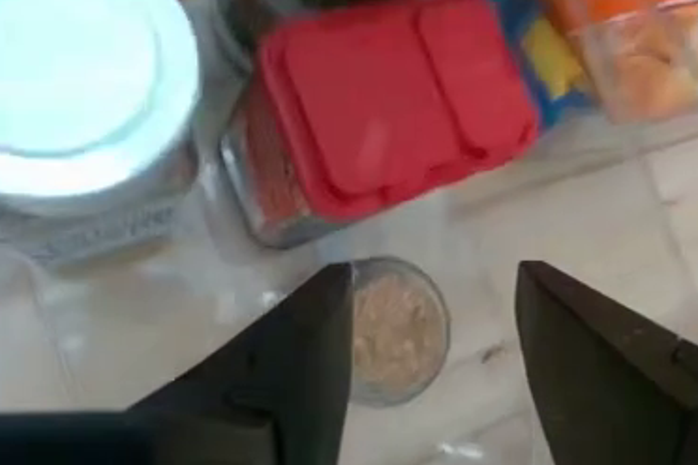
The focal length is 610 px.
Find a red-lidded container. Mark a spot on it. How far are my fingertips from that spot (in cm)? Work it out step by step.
Where the fingertips would meet: pixel (444, 290), depth: about 11.0 cm
Red-lidded container: pixel (387, 109), depth: about 14.1 cm
Forward = object depth - fingertip depth = 14.1 - 11.0 = 3.1 cm
Right of the fingertips: about -1.0 cm
Down from the fingertips: about -3.6 cm
Distance = sqrt(forward^2 + right^2 + down^2) = sqrt(3.1^2 + (-1.0)^2 + (-3.6)^2) = 4.9 cm
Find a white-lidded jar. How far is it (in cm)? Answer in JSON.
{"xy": [32, 68], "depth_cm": 9.0}
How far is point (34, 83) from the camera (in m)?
0.090
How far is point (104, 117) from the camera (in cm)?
9.3
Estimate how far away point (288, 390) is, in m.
0.062
